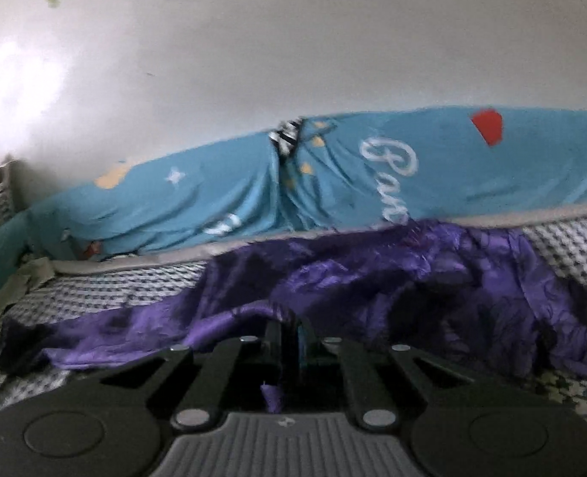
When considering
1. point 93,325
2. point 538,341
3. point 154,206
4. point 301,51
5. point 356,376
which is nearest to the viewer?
point 356,376

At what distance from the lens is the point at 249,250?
40.3 cm

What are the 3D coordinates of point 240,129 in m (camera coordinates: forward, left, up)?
(0.558, 0.096, 0.201)

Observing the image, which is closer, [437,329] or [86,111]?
[437,329]

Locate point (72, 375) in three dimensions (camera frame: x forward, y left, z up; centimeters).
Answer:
(31.1, 28.5, -17.5)

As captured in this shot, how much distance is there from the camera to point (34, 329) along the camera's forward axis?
37.5 cm

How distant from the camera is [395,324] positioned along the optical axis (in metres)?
0.263

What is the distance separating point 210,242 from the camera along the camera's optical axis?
0.526 metres

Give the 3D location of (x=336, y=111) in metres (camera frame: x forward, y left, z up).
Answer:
(0.518, -0.074, 0.218)

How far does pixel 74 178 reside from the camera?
26.03 inches

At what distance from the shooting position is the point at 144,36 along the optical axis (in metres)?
0.491

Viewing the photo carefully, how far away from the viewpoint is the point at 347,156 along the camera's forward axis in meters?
0.459

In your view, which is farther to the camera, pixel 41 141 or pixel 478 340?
pixel 41 141

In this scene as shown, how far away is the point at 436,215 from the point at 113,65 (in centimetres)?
68.5

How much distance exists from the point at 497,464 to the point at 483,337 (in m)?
0.253

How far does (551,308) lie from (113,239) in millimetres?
715

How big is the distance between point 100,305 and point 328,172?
42.8cm

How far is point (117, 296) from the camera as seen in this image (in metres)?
0.466

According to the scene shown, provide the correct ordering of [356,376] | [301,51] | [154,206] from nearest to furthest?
[356,376], [301,51], [154,206]

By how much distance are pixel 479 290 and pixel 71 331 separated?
543mm

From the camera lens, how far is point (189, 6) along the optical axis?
0.458 m

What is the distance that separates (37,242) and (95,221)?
0.779 ft

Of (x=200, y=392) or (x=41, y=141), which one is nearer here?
(x=200, y=392)
